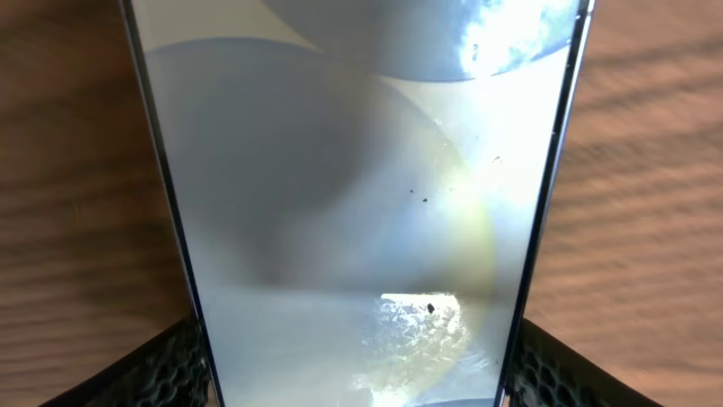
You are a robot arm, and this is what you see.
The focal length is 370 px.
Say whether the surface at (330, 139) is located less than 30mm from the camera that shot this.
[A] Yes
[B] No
[B] No
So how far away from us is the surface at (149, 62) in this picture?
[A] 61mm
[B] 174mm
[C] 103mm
[A] 61mm
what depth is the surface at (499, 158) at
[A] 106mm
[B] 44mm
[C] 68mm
[C] 68mm
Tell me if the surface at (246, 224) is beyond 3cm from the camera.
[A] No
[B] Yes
[B] Yes
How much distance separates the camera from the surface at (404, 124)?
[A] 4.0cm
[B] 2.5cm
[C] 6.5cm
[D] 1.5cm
[C] 6.5cm
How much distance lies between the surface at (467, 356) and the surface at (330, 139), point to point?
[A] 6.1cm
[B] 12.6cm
[A] 6.1cm
